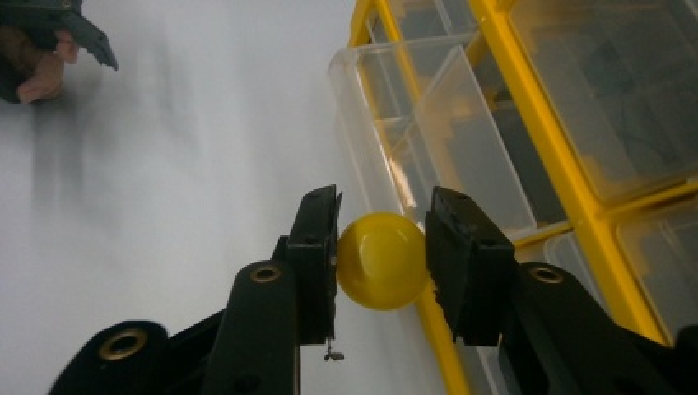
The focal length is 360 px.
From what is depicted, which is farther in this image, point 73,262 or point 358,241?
point 73,262

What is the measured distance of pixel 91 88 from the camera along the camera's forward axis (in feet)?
1.170

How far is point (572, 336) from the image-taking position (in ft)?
0.178

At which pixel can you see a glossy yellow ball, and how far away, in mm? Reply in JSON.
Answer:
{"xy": [381, 262], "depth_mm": 83}

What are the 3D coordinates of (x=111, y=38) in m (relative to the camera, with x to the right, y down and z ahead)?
(-0.254, -0.170, 0.380)

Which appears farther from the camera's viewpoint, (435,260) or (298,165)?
(298,165)

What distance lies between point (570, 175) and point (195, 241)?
29.8cm

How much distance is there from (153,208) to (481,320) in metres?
0.330

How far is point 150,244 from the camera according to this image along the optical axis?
31.9cm

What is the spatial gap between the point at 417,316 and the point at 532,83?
0.786ft

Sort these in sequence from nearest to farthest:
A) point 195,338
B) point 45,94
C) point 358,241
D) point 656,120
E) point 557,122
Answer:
point 195,338
point 358,241
point 656,120
point 557,122
point 45,94

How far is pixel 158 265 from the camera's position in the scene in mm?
315

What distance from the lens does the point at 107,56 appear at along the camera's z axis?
0.260 m

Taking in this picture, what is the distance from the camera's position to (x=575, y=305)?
6.1 cm

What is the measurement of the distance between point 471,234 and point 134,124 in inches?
14.78

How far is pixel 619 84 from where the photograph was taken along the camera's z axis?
15.6 cm

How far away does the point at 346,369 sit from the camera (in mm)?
318

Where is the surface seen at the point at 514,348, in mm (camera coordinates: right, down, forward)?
(32, 29, 68)
